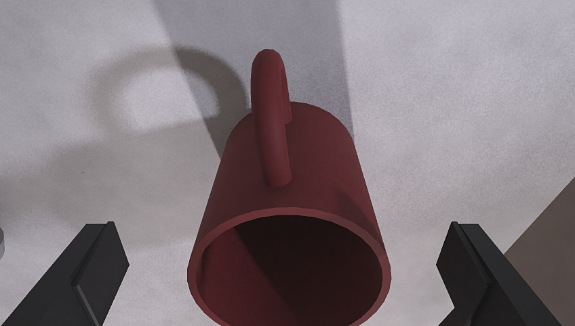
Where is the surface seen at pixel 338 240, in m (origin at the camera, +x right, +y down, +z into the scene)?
(0.025, 0.038, 0.177)

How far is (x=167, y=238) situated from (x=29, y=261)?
99 mm

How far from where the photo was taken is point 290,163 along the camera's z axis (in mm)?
128

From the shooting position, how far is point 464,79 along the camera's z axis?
0.17 meters

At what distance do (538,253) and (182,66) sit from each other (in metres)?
0.67

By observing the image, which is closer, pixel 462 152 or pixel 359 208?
pixel 359 208

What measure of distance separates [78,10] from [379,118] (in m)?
0.15

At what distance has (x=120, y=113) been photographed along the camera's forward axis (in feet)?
0.59

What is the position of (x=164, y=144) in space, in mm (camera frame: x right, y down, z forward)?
(-65, -10, 189)

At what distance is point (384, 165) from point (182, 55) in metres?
0.12

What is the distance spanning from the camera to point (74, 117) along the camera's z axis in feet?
0.59

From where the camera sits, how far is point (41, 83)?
172 mm

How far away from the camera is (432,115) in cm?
17.9

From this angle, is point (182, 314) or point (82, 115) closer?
point (82, 115)

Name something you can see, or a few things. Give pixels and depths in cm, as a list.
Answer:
- mug (288, 248): 18.6 cm

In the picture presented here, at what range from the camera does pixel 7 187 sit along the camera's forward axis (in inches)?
8.11

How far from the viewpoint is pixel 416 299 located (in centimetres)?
25.6

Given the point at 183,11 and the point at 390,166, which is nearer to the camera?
the point at 183,11
